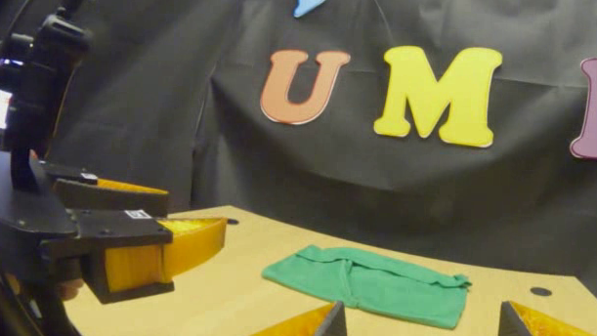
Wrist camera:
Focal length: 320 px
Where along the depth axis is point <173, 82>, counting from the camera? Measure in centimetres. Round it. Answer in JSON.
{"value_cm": 109}

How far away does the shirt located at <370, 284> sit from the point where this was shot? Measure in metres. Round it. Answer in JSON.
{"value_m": 0.58}

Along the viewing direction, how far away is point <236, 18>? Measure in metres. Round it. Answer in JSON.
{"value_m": 1.22}

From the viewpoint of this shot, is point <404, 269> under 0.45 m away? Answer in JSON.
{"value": false}

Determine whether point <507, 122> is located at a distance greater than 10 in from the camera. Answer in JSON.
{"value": true}

